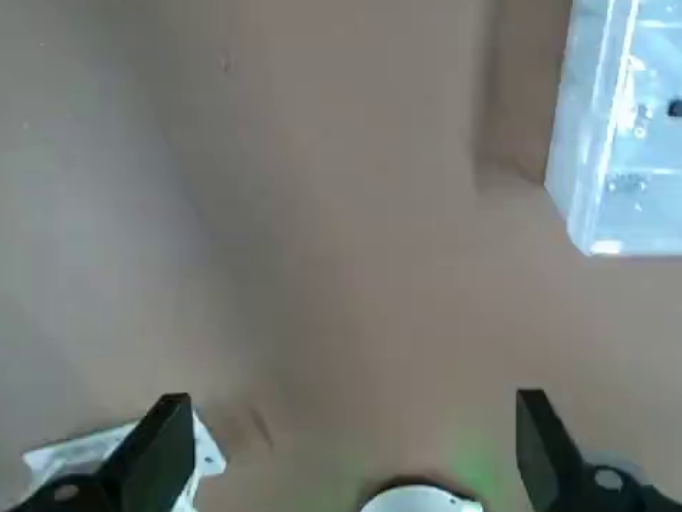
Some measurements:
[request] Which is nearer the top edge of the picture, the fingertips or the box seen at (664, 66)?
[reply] The box seen at (664, 66) is nearer the top of the picture than the fingertips.
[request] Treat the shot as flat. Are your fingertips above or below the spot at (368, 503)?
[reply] The fingertips appear above the spot at (368, 503) in the shot.
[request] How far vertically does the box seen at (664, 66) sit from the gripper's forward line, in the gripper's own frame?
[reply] Moving 12.2 cm up aligns it.
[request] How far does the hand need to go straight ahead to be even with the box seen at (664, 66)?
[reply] Approx. 27.1 cm.
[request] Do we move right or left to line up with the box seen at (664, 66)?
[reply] That's right.
